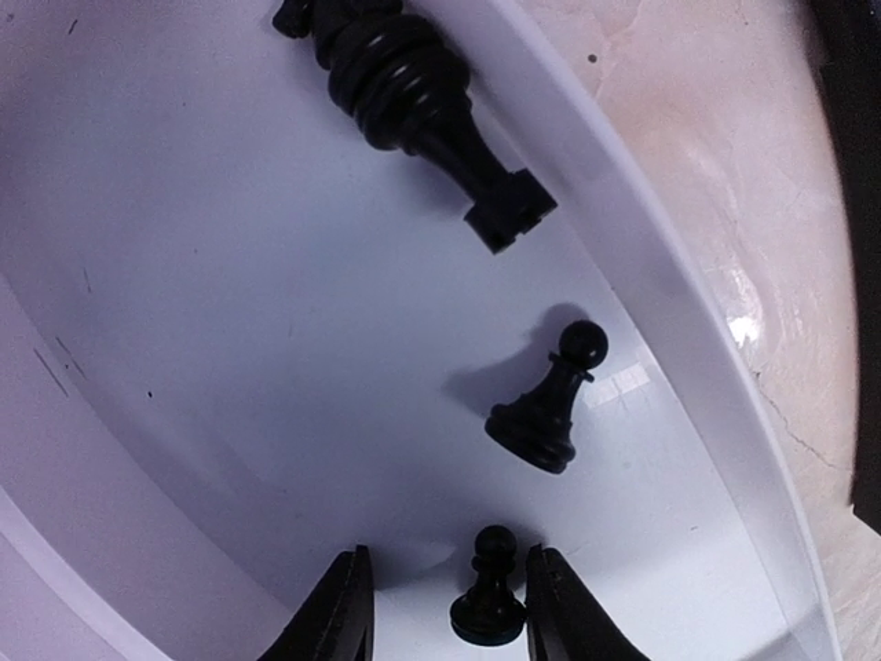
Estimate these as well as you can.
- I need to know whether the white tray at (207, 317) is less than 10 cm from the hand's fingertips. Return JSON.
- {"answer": true}
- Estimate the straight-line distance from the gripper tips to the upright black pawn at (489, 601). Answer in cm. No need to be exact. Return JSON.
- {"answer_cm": 1}
